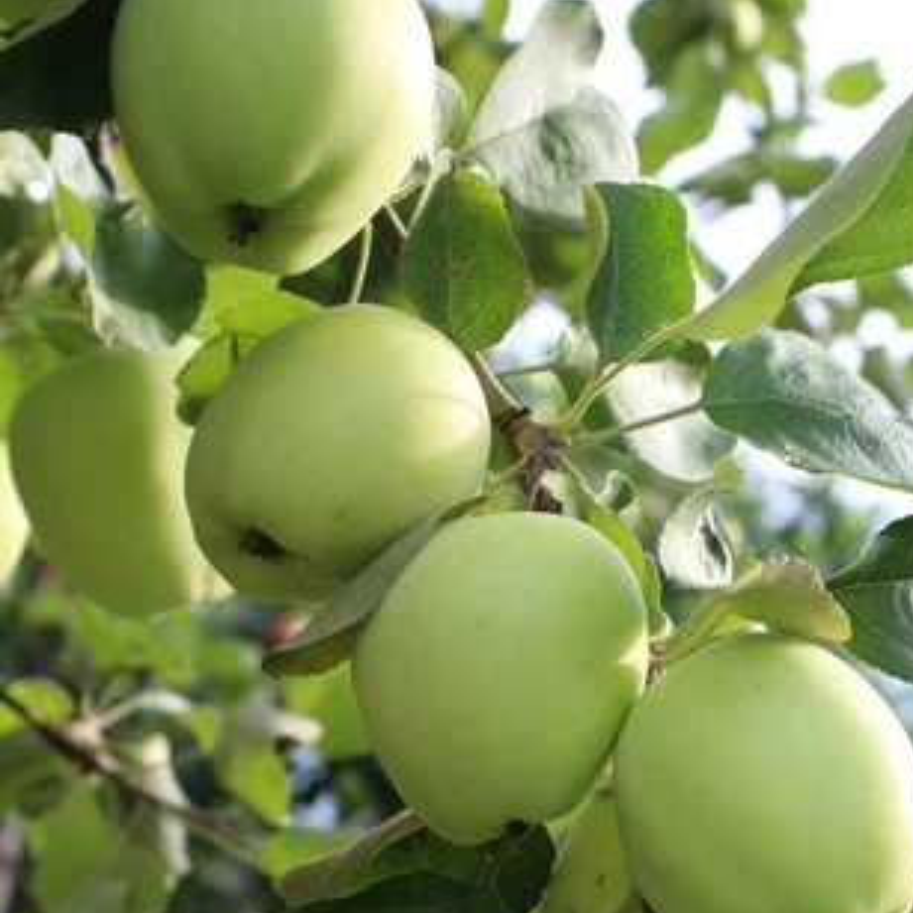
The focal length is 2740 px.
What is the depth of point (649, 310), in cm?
60.5
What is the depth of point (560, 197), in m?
0.665
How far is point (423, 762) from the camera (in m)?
0.536
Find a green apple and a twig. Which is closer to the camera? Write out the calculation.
Green apple: pixel (269, 87), depth: about 55.4 cm
Twig: pixel (498, 397), depth: about 61.4 cm
Comparison: 55.4 < 61.4
Answer: green apple
